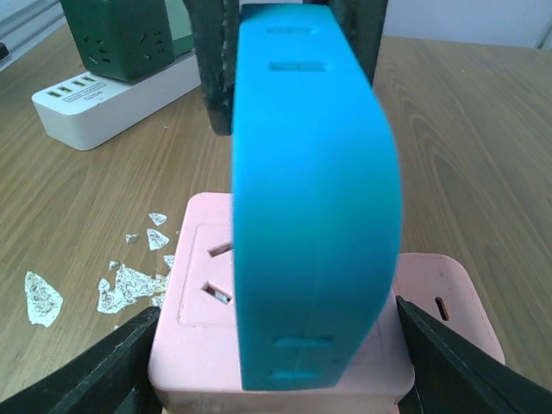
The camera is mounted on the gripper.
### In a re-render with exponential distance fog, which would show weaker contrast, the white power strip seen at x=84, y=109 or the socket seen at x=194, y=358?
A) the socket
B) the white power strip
B)

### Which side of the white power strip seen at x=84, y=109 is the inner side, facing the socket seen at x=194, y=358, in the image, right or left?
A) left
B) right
B)

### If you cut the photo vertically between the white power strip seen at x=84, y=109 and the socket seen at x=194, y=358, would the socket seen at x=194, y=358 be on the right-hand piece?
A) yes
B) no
A)

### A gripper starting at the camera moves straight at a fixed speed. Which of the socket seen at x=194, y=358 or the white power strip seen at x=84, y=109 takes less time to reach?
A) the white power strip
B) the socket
B)

